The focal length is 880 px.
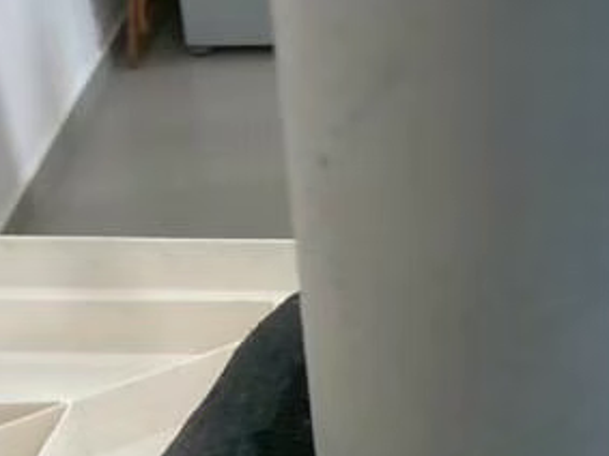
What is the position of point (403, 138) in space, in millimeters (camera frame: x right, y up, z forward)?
(6, 6, 55)

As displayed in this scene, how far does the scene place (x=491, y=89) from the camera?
0.166 ft

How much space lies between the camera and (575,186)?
51 mm

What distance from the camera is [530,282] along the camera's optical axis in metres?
0.054

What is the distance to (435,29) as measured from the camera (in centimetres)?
5.1

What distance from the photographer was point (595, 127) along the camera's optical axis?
1.95 inches

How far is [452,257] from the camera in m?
0.056

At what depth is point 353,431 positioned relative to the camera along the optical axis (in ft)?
0.187

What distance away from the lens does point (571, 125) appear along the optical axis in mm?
50

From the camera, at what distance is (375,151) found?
5.6 cm

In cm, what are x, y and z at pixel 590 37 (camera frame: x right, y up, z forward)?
(1.6, 1.1, 4.7)
